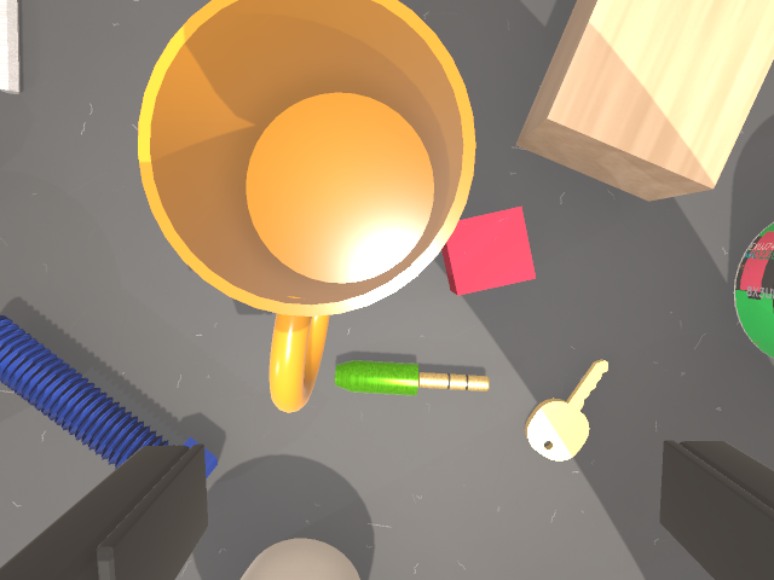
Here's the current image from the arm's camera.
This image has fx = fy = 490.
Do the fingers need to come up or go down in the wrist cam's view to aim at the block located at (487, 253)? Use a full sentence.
To line up on the block located at (487, 253), the camera view shows the gripper should go up.
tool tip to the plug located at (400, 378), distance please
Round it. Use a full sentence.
The separation between the fingertips and the plug located at (400, 378) measures 9 cm.
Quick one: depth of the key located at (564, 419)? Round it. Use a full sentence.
The depth of the key located at (564, 419) is 21 cm.
